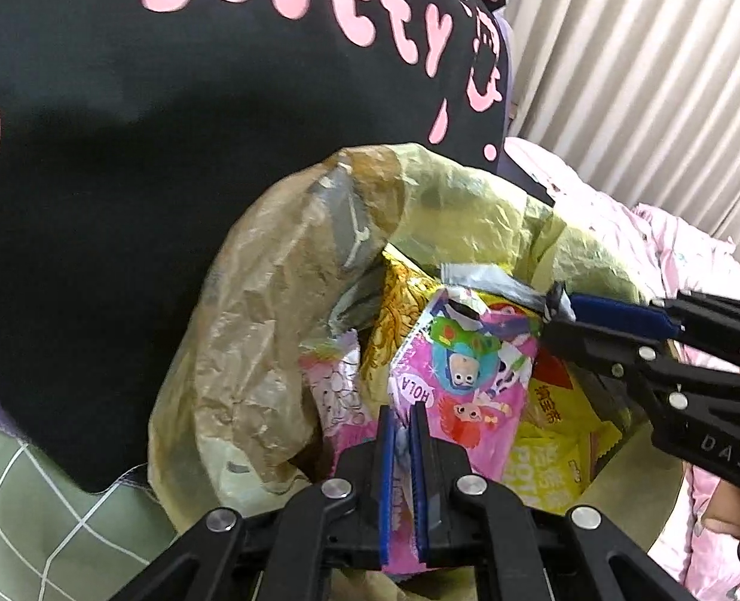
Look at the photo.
So how far is the pink tissue pack at x=462, y=377 from the spot at x=585, y=64? [inches] Reply in plain English.
=> A string stretched from the pink tissue pack at x=462, y=377 to the spot at x=585, y=64 would measure 71.3 in.
How far off is the spot at x=436, y=169 from whoever took this picture? [inches] Reply in plain English.
=> Looking through the camera, the spot at x=436, y=169 is about 7.0 in away.
How far back from the lens is the spot at x=585, y=64? [inches] Reply in plain English.
=> Relative to the camera, the spot at x=585, y=64 sits at a depth of 47.5 in.
Depth difference? the pink tissue pack at x=462, y=377 vs. the spot at x=312, y=533. [inches] Reply in plain English.
=> The depth of the pink tissue pack at x=462, y=377 exceeds that of the spot at x=312, y=533 by 3.2 in.
Tell me how far into the scene the spot at x=233, y=501 sits, measured from the camera. [inches] Reply in plain English.
=> Judging by eye, the spot at x=233, y=501 is 3.6 in from the camera.
Say the depth of the spot at x=705, y=319. [inches] Reply in plain English.
=> The spot at x=705, y=319 lies at roughly 4.5 in from the camera.
How far back from the lens is the spot at x=214, y=313? [inches] Reply in plain English.
=> The spot at x=214, y=313 lies at roughly 4.4 in from the camera.
Between the spot at x=436, y=169 and the spot at x=312, y=533, what's the distance? [inches] Reply in plain English.
=> The direct distance between the spot at x=436, y=169 and the spot at x=312, y=533 works out to 6.6 in.
